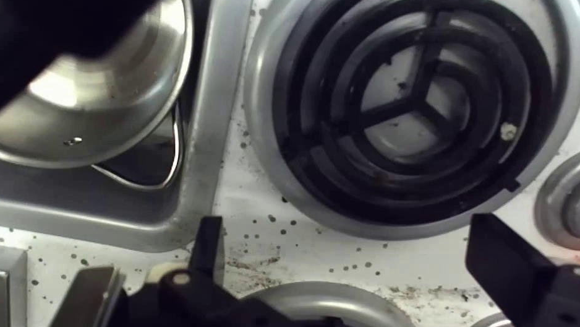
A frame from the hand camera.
Point x=88, y=165 — depth? (in metres)
=> 0.211
Could you work out the distance between point x=342, y=109 and point x=29, y=243? (in metres)
=> 0.164
When you look at this picture and think about how far things are from the camera, which would you say is nearer, point x=29, y=243 or point x=543, y=13?
=> point x=543, y=13
How far from the camera would you say point x=393, y=119 is? (in metres)
=> 0.192
